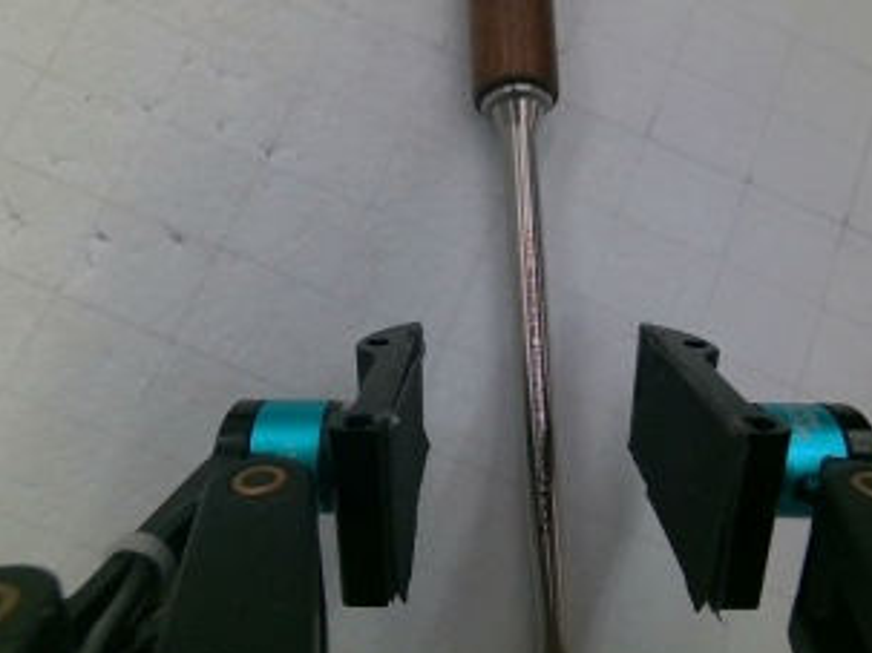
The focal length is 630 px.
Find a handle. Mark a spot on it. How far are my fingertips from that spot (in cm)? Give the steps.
Where the fingertips would meet: pixel (522, 386), depth ≈ 11.4 cm
Handle: pixel (505, 58), depth ≈ 11.7 cm
Forward = object depth − fingertip depth = 11.7 − 11.4 = 0.3 cm
Right of the fingertips ≈ -0.3 cm
Down from the fingertips ≈ -6.1 cm
Distance = √(forward² + right² + down²) = √(0.3² + (-0.3)² + (-6.1)²) = 6.1 cm
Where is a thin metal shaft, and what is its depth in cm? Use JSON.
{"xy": [516, 104], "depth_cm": 12.0}
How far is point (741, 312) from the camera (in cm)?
13.1
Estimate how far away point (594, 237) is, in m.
0.130
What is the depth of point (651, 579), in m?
0.121
